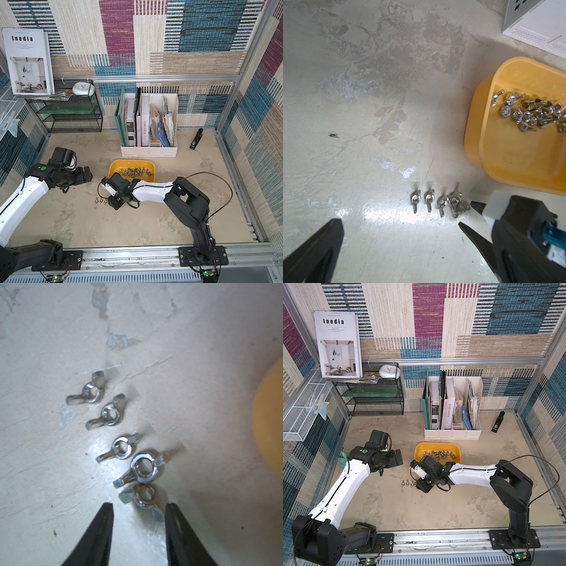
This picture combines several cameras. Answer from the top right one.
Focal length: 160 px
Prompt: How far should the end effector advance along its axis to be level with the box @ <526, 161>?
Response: 184 millimeters

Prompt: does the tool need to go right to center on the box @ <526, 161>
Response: Yes

